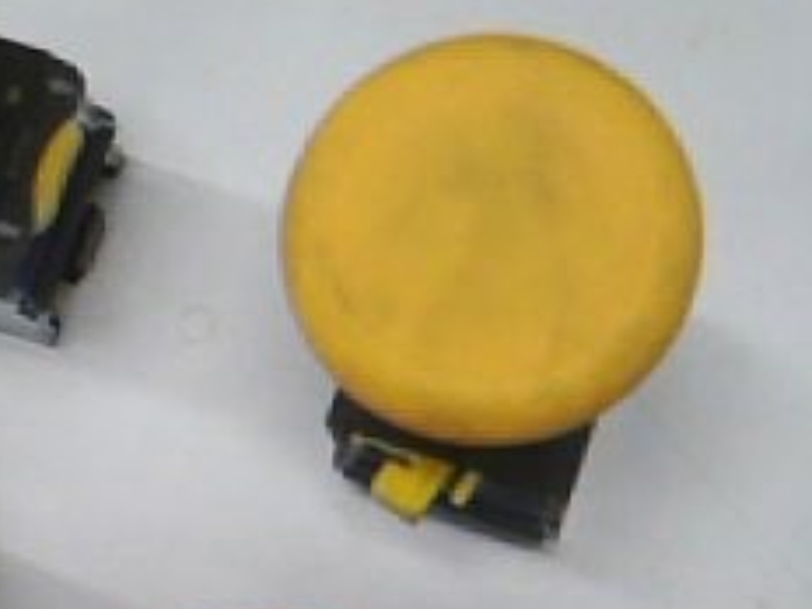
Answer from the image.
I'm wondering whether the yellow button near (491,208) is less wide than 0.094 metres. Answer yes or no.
Yes.
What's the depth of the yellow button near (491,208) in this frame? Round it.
Close to 15 centimetres.
